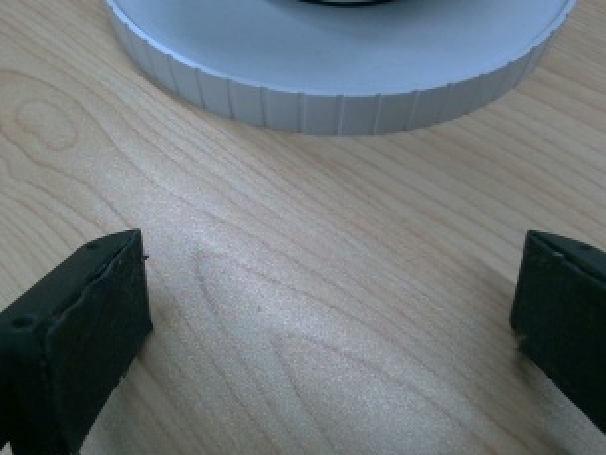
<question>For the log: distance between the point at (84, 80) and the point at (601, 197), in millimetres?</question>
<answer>About 156 mm</answer>
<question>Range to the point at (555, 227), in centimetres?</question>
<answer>About 11.2 cm</answer>
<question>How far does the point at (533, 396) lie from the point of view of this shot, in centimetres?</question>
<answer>About 9.3 cm</answer>
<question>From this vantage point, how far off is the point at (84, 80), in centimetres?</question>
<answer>About 13.5 cm</answer>
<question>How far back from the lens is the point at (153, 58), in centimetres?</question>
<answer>About 12.7 cm</answer>
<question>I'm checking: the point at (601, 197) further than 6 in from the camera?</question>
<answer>No</answer>
